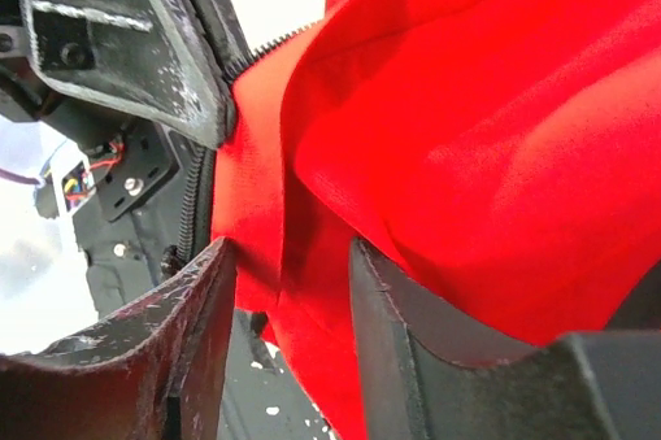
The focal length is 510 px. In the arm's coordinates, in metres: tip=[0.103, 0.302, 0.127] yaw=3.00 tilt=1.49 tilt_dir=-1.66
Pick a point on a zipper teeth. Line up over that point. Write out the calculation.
Zipper teeth: pixel (244, 64)
Going straight down, the gripper lands at: (293, 257)
Offset right in the picture ≈ 0.014 m, ignoring height (the point only appears left of the landing spot because of the viewpoint)
Offset up in the picture ≈ 0.026 m
Picture right, in the arm's axes = (cos(yaw), sin(yaw)) = (cos(3.00), sin(3.00)) = (-0.990, 0.141)
Picture up, in the arm's axes = (-sin(yaw), cos(yaw)) = (-0.141, -0.990)
Move = offset right × picture right + offset up × picture up = 0.014 × (-0.990, 0.141) + 0.026 × (-0.141, -0.990) = (-0.018, -0.024) m
Target = tip + move = (0.103, 0.302) + (-0.018, -0.024) = (0.085, 0.278) m
Length of the move = √((-0.018)² + (-0.024)²) = 0.030 m
Lined up to begin with (within 0.02 m)? 0.030 ≥ 0.02, so no
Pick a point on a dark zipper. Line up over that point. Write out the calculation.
Dark zipper: pixel (198, 200)
Going straight down, the gripper lands at: (293, 257)
Offset right in the picture ≈ -0.018 m
Offset up in the picture ≈ 0.012 m
Picture right, in the arm's axes = (cos(yaw), sin(yaw)) = (cos(3.00), sin(3.00)) = (-0.990, 0.141)
Picture up, in the arm's axes = (-sin(yaw), cos(yaw)) = (-0.141, -0.990)
Move = offset right × picture right + offset up × picture up = -0.018 × (-0.990, 0.141) + 0.012 × (-0.141, -0.990) = (0.016, -0.014) m
Target = tip + move = (0.103, 0.302) + (0.016, -0.014) = (0.119, 0.288) m
Length of the move = √(0.016² + (-0.014)²) = 0.021 m
Lined up to begin with (within 0.02 m)? 0.021 ≥ 0.02, so no
